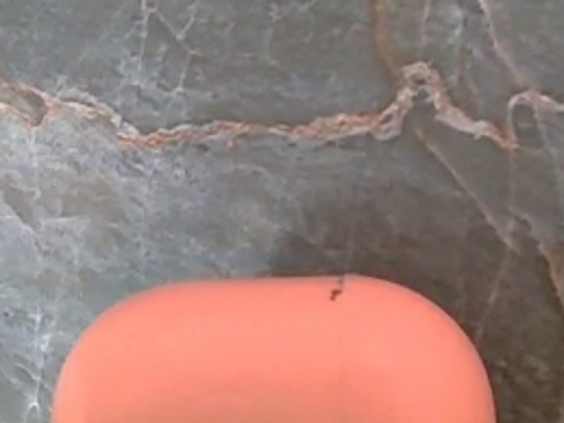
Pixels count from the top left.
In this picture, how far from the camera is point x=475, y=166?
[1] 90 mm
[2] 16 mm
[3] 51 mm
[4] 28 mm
[1] 90 mm

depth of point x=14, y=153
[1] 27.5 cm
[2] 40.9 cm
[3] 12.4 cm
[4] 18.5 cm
[3] 12.4 cm

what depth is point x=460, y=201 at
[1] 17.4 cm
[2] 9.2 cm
[2] 9.2 cm

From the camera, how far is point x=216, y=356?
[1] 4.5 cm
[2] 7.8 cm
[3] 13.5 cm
[2] 7.8 cm

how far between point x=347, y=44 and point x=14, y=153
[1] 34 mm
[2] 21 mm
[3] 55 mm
[3] 55 mm

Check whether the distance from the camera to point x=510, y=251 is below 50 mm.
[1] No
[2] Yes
[1] No

